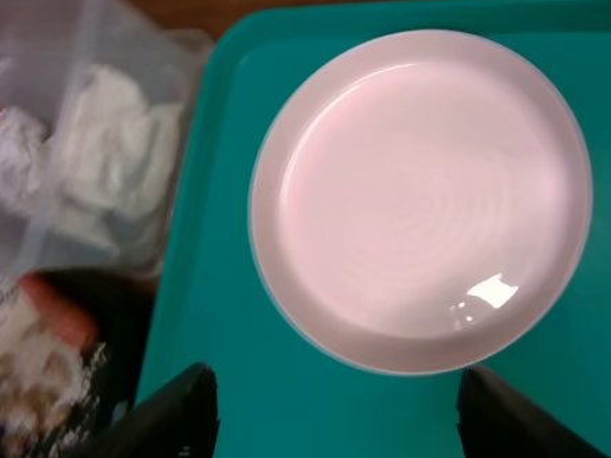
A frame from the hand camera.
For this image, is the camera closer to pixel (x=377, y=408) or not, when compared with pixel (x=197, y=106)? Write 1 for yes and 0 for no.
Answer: 1
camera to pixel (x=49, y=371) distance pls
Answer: 37.9 cm
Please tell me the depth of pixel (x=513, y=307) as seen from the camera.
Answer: 21.8 cm
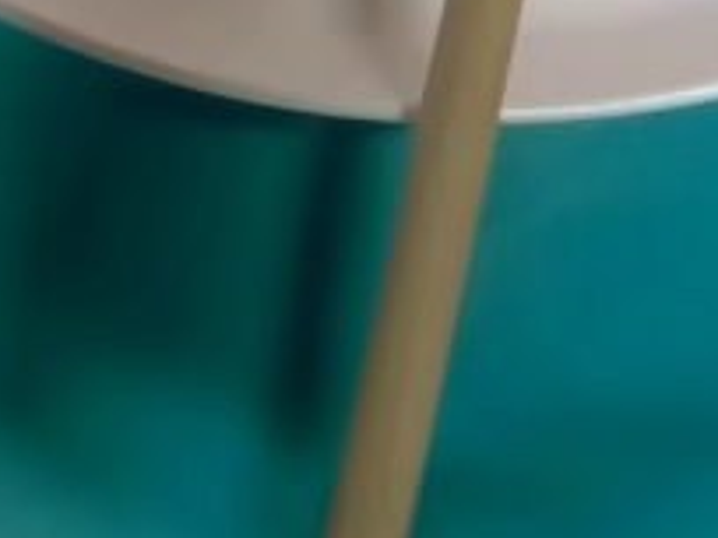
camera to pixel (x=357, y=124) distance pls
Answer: 12.0 cm
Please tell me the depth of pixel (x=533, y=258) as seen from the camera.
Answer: 12.5 cm
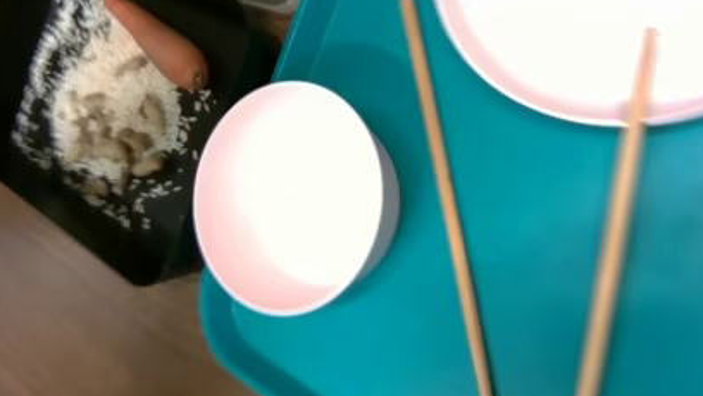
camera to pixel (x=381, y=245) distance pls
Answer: 28.0 cm
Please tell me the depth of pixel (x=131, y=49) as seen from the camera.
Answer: 41.2 cm
